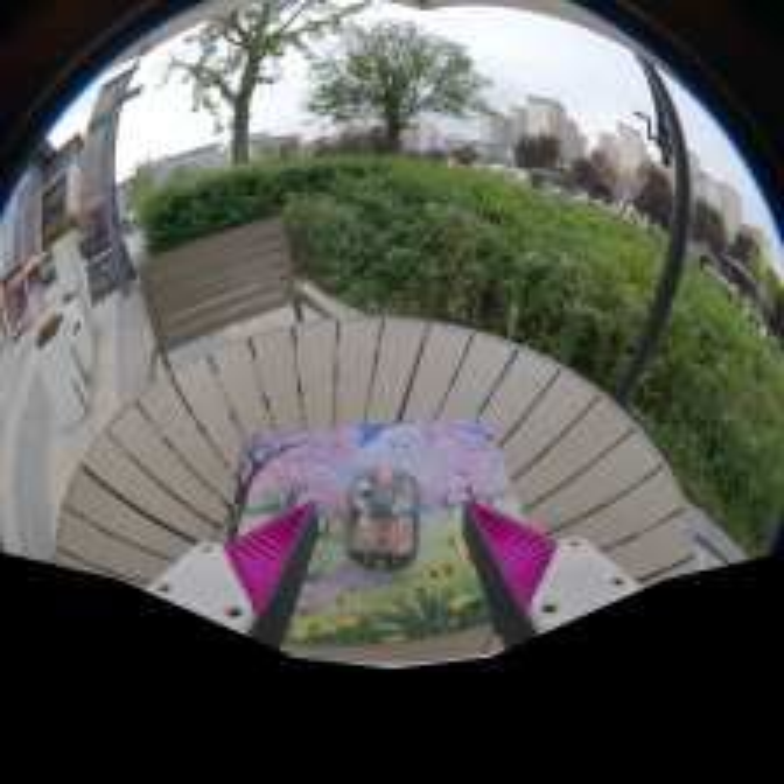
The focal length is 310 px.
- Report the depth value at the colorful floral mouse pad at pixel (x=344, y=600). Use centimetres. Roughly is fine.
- Its depth is about 20 centimeters.
